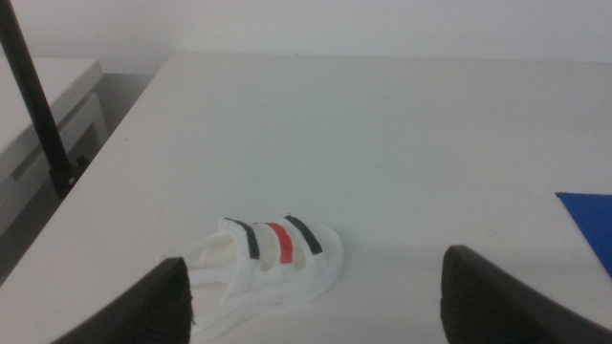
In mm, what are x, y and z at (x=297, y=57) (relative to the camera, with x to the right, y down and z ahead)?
(-18, -166, 618)

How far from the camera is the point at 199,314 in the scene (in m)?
0.26

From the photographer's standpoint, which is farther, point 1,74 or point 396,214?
point 1,74

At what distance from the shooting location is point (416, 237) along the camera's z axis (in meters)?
0.31

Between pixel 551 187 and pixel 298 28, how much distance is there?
1.282 ft

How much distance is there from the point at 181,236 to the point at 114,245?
4.6 cm

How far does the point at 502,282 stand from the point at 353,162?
304 mm

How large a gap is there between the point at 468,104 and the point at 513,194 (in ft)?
0.54

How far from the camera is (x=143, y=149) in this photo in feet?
1.36

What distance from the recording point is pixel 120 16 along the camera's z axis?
608mm

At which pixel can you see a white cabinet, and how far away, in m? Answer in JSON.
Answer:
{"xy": [80, 130], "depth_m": 0.565}

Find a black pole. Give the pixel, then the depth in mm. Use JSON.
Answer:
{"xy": [37, 99], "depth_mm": 420}

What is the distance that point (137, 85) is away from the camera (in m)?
0.67

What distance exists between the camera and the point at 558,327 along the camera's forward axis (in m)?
0.07

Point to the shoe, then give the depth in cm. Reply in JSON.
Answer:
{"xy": [273, 263], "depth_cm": 25.9}

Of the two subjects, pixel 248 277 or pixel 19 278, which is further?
pixel 19 278

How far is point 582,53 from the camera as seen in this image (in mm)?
613

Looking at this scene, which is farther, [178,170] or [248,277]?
[178,170]

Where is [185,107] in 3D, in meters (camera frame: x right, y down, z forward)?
(-0.140, -0.075, 0.487)

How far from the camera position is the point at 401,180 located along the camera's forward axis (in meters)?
0.37
